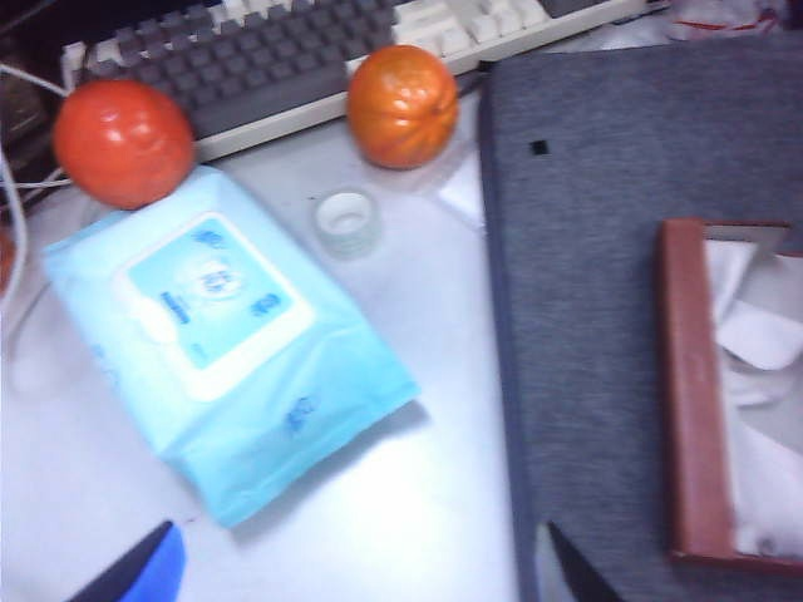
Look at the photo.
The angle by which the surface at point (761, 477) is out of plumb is 78°.
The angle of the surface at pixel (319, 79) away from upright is 75°.
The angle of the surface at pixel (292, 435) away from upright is 51°.
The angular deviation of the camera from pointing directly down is 32°.
